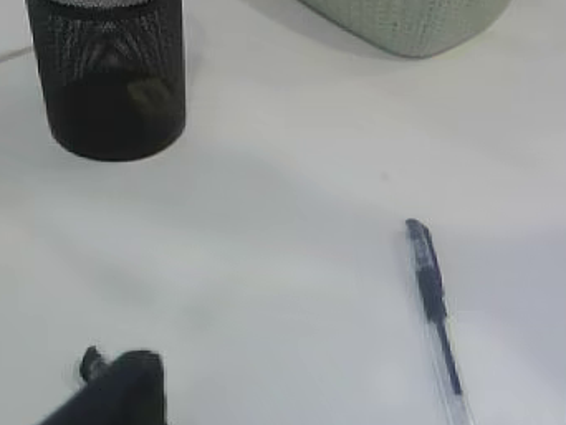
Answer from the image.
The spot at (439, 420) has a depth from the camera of 373 mm.
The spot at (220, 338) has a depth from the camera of 399 mm.
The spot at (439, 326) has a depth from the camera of 407 mm.
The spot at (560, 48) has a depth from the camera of 599 mm.
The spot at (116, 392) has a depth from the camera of 105 mm.
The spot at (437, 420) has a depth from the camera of 373 mm.
